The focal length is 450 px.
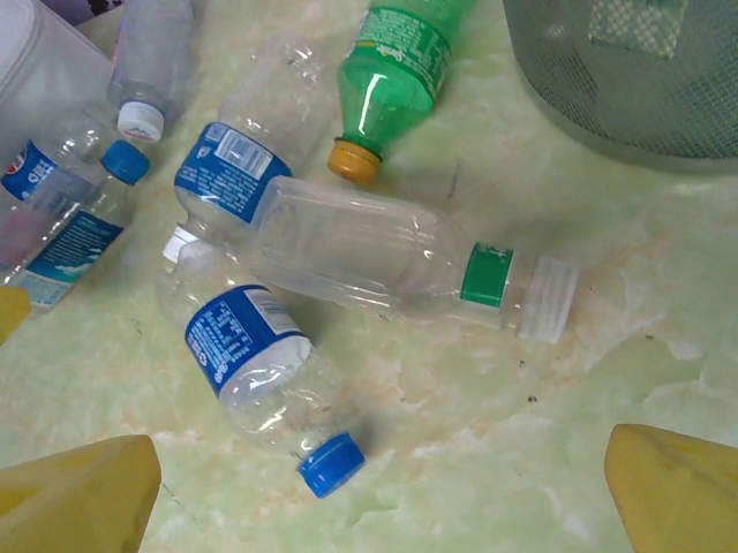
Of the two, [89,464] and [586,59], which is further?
[586,59]

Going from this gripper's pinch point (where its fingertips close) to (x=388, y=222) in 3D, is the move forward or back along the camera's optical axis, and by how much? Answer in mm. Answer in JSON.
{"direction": "forward", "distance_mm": 123}

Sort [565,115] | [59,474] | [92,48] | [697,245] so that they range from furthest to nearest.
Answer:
[92,48] > [565,115] > [697,245] > [59,474]

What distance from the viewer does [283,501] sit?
0.252 m

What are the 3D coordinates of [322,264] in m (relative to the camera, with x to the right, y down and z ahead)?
(-0.025, -0.006, 0.224)

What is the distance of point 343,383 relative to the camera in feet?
0.848

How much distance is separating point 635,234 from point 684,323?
49 mm

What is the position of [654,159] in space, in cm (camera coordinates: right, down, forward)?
(14.2, -5.9, 22.4)

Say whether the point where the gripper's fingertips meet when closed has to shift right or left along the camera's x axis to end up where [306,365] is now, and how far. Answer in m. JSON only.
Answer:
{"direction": "left", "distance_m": 0.036}

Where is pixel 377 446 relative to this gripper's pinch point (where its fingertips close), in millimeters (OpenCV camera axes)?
(1, 55, 149)

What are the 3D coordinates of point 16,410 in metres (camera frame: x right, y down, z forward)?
(-0.282, 0.106, 0.352)

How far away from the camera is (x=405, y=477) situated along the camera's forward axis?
0.762 feet

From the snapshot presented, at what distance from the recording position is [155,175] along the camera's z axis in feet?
1.234

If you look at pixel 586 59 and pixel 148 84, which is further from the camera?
pixel 148 84

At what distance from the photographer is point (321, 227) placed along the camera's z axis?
0.738ft

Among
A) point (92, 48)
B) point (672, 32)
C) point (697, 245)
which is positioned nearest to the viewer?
point (672, 32)

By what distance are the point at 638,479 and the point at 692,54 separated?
0.501 feet

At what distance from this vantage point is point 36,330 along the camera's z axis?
37.3 cm

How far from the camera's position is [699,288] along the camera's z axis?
0.210 metres

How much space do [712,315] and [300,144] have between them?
24.6 cm

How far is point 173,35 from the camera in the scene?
1.255ft

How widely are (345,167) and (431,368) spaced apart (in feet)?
0.416

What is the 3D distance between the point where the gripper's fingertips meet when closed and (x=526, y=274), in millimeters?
134

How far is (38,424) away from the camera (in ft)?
1.112

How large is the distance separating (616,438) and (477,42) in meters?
0.282

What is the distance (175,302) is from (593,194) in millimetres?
237

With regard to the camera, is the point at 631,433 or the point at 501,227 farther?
the point at 501,227
